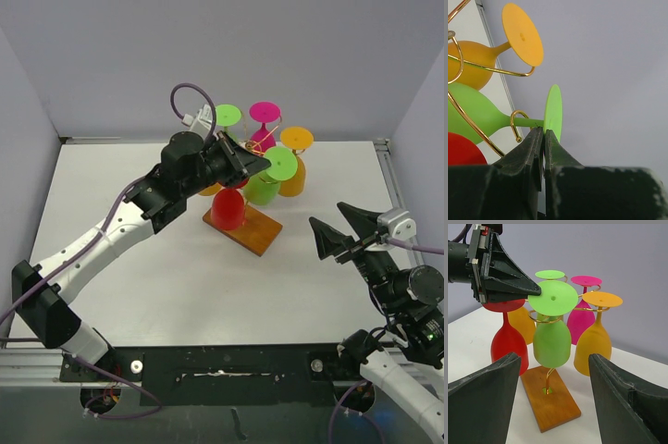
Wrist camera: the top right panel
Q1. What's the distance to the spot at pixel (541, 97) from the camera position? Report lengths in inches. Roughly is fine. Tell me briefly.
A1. The spot at pixel (541, 97) sits 29 inches from the camera.

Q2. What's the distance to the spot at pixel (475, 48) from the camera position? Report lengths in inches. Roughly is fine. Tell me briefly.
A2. The spot at pixel (475, 48) sits 9 inches from the camera.

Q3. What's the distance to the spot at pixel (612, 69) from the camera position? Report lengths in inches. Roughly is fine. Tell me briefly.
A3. The spot at pixel (612, 69) sits 25 inches from the camera.

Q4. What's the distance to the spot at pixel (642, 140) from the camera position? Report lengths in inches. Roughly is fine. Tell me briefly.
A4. The spot at pixel (642, 140) sits 27 inches from the camera.

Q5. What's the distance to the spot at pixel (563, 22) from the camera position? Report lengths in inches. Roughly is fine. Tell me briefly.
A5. The spot at pixel (563, 22) sits 25 inches from the camera.

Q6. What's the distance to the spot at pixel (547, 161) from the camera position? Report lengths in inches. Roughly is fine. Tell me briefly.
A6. The spot at pixel (547, 161) sits 3 inches from the camera.

